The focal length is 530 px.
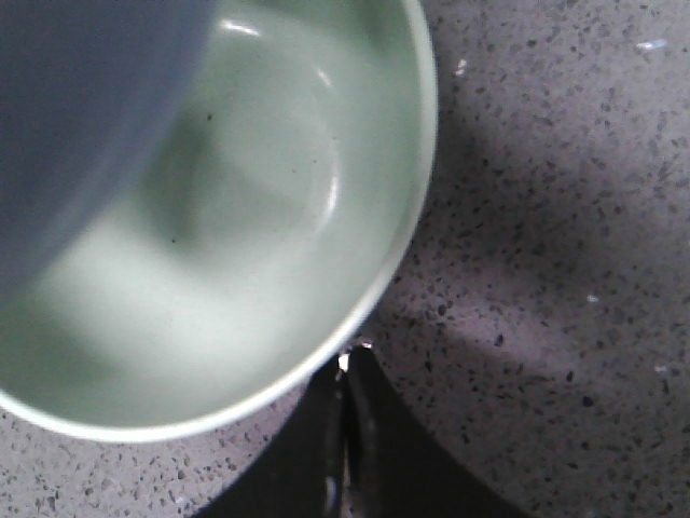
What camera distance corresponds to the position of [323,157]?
156mm

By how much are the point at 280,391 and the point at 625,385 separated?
0.094 meters

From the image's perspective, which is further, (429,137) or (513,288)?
(513,288)

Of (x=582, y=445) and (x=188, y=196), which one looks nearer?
(x=582, y=445)

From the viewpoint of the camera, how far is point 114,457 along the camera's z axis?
169 millimetres

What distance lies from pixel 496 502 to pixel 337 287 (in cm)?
7.7

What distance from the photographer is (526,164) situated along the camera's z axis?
0.152m

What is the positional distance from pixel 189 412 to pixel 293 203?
0.067 m

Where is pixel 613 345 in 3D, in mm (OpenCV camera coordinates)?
(73, 26, 143)

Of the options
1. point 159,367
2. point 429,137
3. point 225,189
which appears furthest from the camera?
point 225,189

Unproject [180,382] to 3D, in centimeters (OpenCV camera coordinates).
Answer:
(-3.9, 3.3, 13.0)

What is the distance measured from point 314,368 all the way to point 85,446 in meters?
0.109

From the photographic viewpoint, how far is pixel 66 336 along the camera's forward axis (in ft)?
0.458

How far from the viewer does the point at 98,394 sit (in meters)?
0.126

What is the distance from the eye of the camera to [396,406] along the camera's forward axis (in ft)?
0.289

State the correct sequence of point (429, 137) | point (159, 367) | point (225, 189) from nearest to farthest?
point (429, 137) → point (159, 367) → point (225, 189)

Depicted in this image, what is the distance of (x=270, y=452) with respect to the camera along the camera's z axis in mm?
76

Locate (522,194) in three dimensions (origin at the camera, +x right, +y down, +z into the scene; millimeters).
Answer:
(51, -15, 151)

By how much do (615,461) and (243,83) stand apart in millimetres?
149

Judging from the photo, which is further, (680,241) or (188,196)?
(188,196)

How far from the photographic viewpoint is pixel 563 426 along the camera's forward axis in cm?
14.4

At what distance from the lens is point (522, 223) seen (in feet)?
0.494

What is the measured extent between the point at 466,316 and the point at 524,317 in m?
0.016
